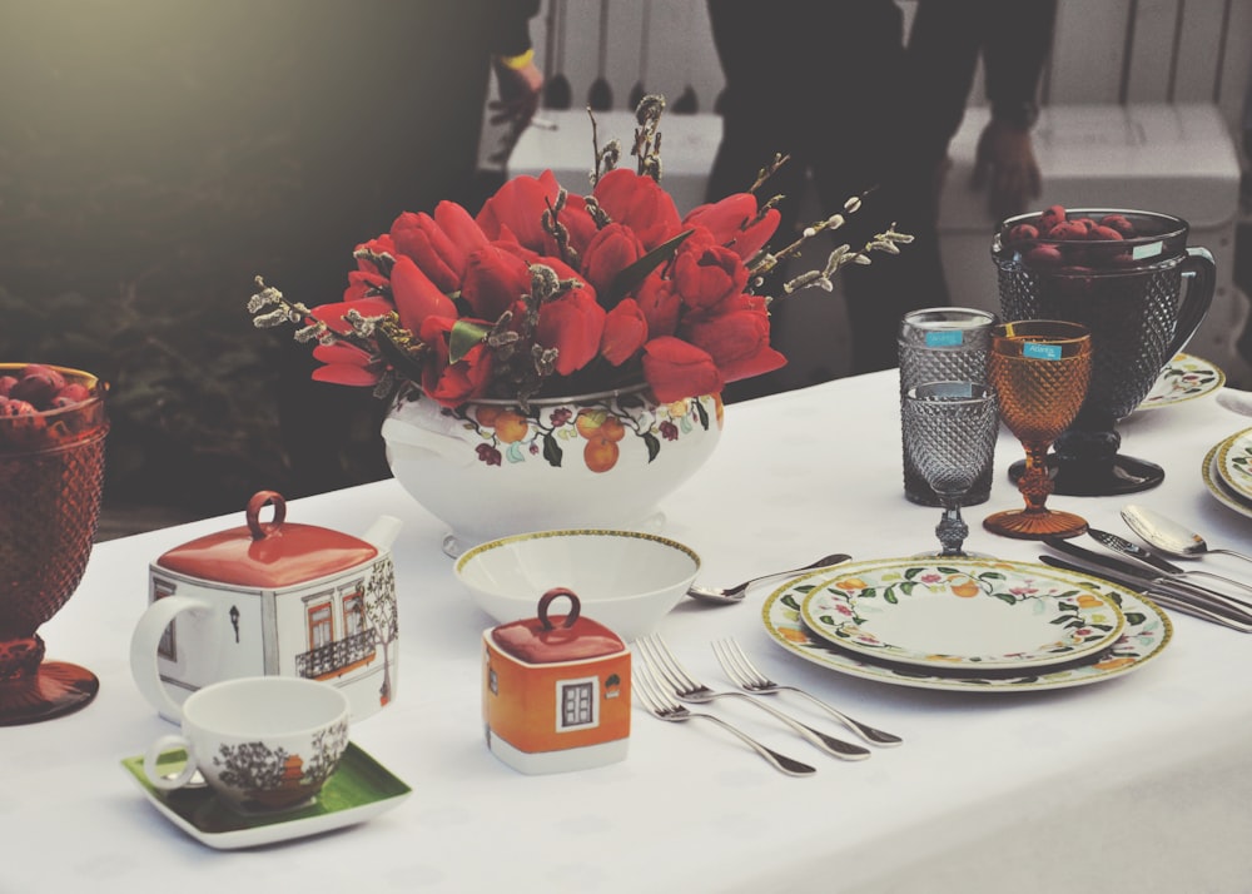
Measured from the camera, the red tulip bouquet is 1.68m away.
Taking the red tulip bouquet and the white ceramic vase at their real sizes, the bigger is the red tulip bouquet.
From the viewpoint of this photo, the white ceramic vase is 1.72m away.
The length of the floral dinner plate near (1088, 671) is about 0.26m.
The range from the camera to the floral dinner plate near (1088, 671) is 1.53m.
